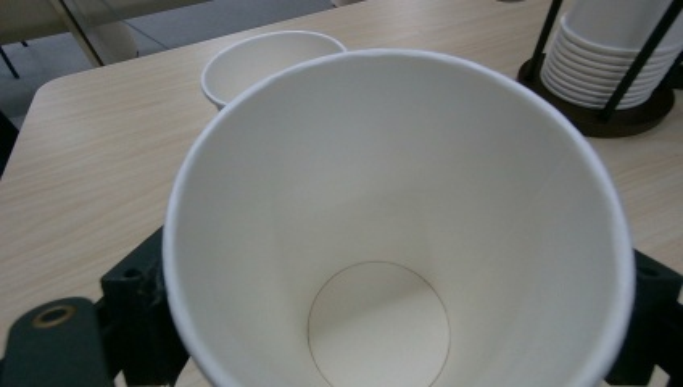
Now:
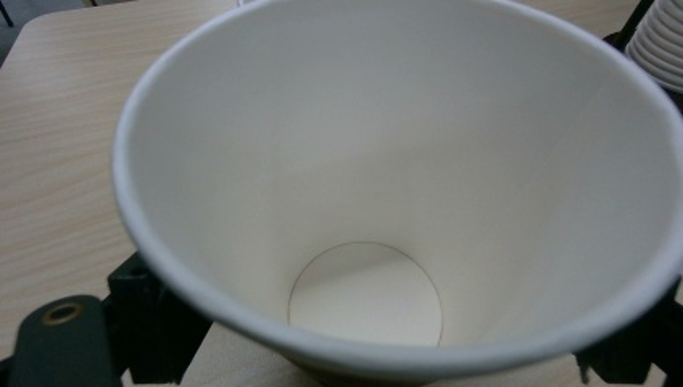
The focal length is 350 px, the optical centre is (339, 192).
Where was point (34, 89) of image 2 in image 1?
[50, 146]
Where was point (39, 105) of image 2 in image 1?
[55, 160]
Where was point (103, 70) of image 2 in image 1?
[106, 124]
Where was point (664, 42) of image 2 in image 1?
[565, 67]
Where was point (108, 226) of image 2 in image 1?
[117, 256]
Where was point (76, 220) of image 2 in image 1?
[90, 253]
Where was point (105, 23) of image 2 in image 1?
[106, 82]
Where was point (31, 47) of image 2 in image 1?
[45, 110]
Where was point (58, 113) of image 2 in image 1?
[71, 165]
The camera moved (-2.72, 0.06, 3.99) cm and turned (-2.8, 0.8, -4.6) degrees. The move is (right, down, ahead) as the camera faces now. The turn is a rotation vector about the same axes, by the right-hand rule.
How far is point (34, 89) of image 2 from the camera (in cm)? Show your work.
In image 1: (50, 146)
Lens distortion: small
With the camera's turn undone = (50, 146) rotated by (2.8, -0.8, 4.6) degrees = (44, 104)
Disparity in y = 104 - 89 = 15 px
Pixels from centre = 104 - 192 = -88 px
Depth = (focal length * move down - pixels from centre * move ahead) / disparity = (350 * 0.06 - (-88) * 3.99) / 15 = (21 - (-351.12)) / 15 = 372.12 / 15 = 24.8 cm
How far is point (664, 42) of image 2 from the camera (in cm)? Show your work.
In image 1: (565, 67)
Lens distortion: small
With the camera's turn undone = (565, 67) rotated by (2.8, -0.8, 4.6) degrees = (572, 67)
Disparity in x = 572 - 664 = -92 px
Pixels from centre = 572 - 339 = 233 px
Depth = (focal length * move right - pixels from centre * move ahead) / disparity = (350 * (-2.72) - 233 * 3.99) / (-92) = (-952 - 929.67) / (-92) = -1881.67 / (-92) = 20.5 cm
